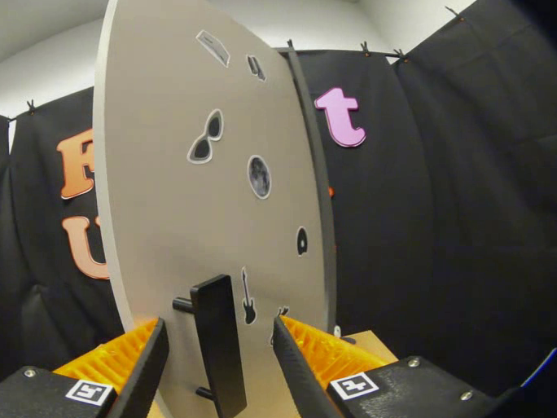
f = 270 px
Query: Camera-to-point [344, 156] range? Reply in plain English.
Result: Its depth is about 95.9 centimeters.
Query: Please estimate how far point [405, 291] lies from point [325, 50]. Reply in plain English.
Result: approx 119.8 centimeters
Query: How much distance separates the camera from point [407, 116]? Reply in plain English.
Result: The depth is 99.7 centimeters.
Query: Depth reading at point [348, 228]? Reply in plain English.
Result: It's roughly 95.0 centimeters from the lens.
Query: If I'm looking through this camera, how far away is point [423, 327]? Reply in plain English.
Result: Estimated at 97.3 centimeters.
Query: Find the distance between point [405, 291] and the camera. Reply in plain English.
Result: Somewhere near 96.8 centimeters.
Query: Tell me how far into the scene point [325, 50] sits, measured from the camera. Reply in plain English.
Result: The camera is 98.1 centimeters from point [325, 50].
